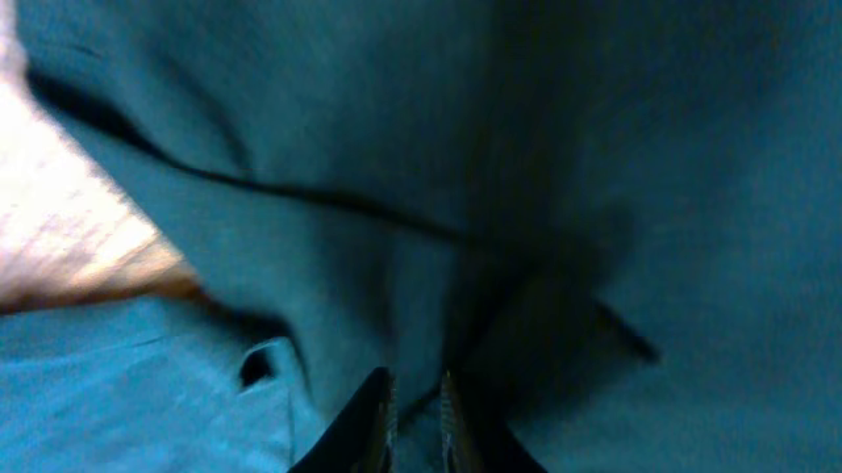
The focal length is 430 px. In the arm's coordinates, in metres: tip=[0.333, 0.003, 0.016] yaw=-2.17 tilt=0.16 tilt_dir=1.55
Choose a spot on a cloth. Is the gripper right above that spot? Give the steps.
Cloth: pixel (425, 171)
Going straight down, the gripper lands at: (428, 323)
Offset right in the image ≈ -0.002 m
Offset up in the image ≈ 0.041 m
Image right, in the arm's axes = (cos(yaw), sin(yaw)) = (cos(-2.17), sin(-2.17)) = (-0.564, -0.826)
Image up, in the arm's axes = (-sin(yaw), cos(yaw)) = (0.826, -0.564)
Move = offset right × image right + offset up × image up = -0.002 × (-0.564, -0.826) + 0.041 × (0.826, -0.564) = (0.035, -0.021) m
New position = tip + move = (0.333, 0.003) + (0.035, -0.021) = (0.368, -0.018) m
Distance to move = √(0.035² + (-0.021)²) = 0.041 m
Lined up (within 0.02 m)? 0.041 ≥ 0.02, so no
